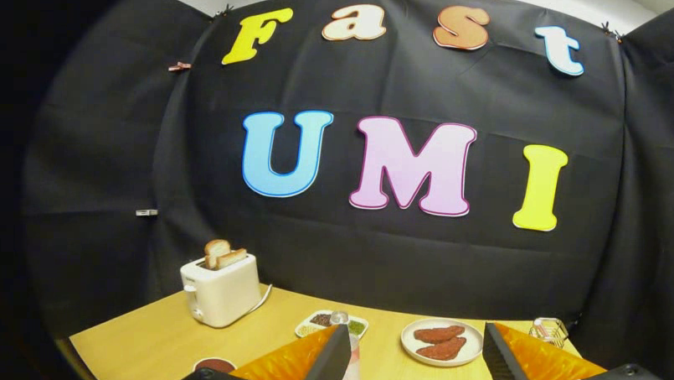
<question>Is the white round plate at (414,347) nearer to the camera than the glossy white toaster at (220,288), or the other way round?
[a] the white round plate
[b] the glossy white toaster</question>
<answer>[a] the white round plate</answer>
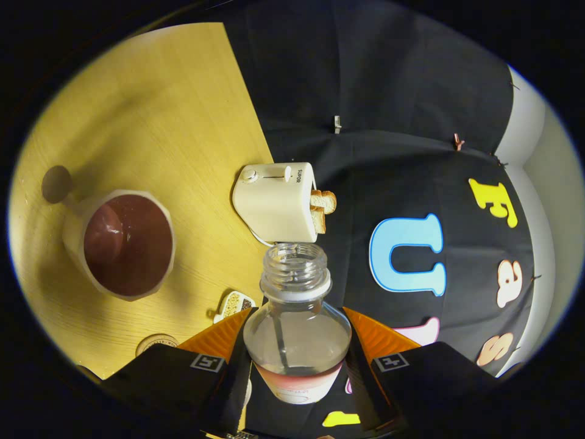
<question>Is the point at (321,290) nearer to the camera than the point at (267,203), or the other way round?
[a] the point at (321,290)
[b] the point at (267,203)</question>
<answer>[a] the point at (321,290)</answer>
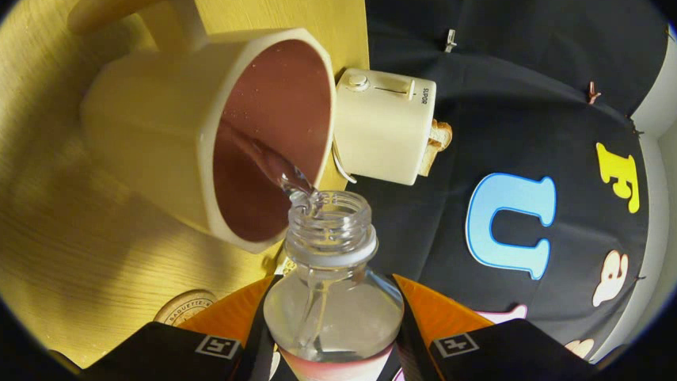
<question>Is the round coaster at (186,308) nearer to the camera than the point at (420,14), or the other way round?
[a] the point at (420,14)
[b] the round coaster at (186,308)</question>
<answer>[b] the round coaster at (186,308)</answer>
